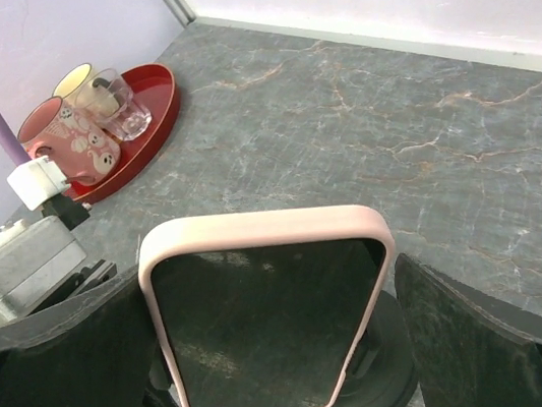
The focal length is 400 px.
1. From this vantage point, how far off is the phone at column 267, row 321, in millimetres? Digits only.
136
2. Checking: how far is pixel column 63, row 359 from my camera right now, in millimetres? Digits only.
81
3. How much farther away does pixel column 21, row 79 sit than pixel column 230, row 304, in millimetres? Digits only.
610
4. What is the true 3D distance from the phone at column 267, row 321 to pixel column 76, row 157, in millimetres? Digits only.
541
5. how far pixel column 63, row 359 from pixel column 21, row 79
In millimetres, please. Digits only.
815
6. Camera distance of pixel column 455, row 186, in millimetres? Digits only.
345
